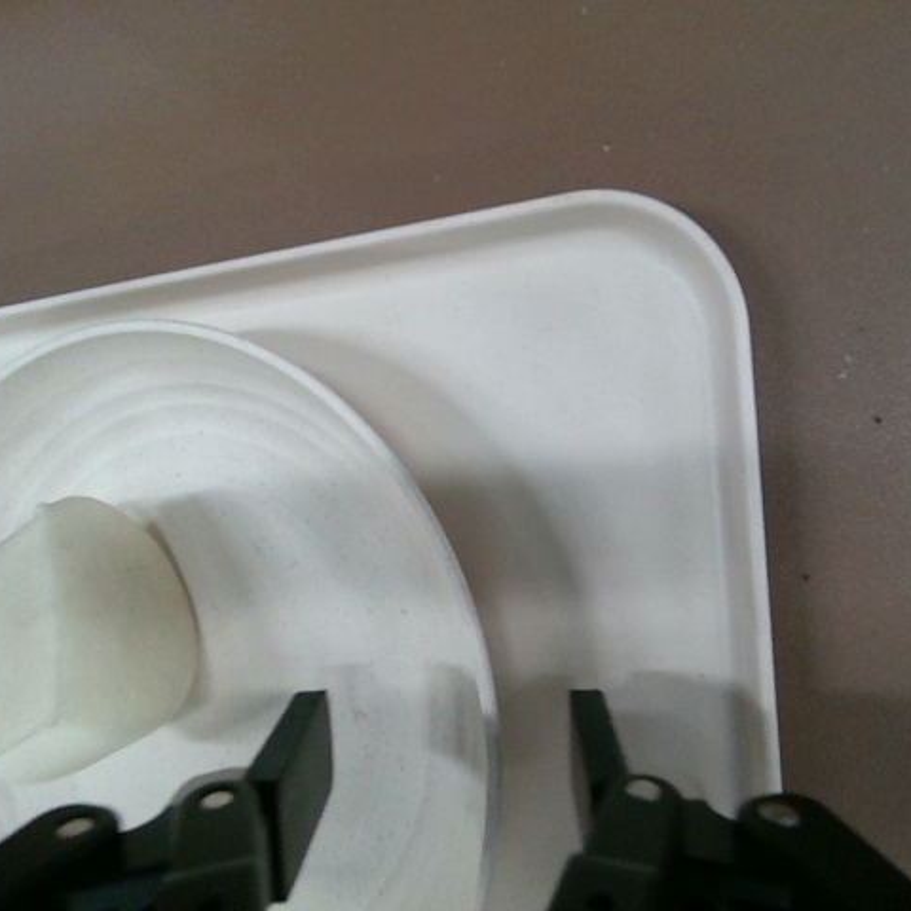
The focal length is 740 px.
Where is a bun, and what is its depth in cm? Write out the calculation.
Pixel: (74, 636)
Edge pixels: (11, 534), (119, 749)
Span in pixels = √((119 − 11)² + (749 − 534)²) = 241 px
Actual span ≈ 5.9 cm
Distance from the camera = focal length × actual span / span in pixels = 740 × 5.9 / 241 = 18.1 cm
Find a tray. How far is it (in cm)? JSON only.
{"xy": [644, 456], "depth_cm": 16.5}
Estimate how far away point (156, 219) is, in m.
0.22
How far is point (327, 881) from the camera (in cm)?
18.9
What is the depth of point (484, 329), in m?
0.18
